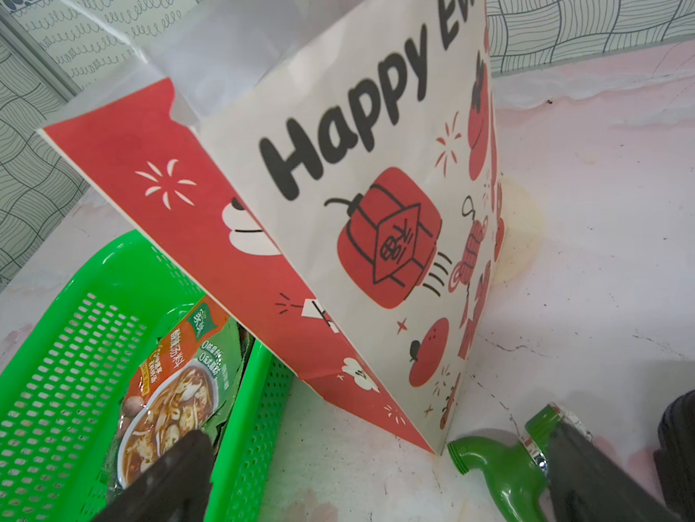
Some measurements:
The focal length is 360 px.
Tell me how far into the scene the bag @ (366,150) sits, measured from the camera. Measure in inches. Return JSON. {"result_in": 4.5}
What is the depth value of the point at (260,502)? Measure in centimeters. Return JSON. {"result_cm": 28.4}
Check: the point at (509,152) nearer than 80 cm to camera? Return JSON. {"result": true}
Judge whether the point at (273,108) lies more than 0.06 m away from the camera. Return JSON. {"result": true}
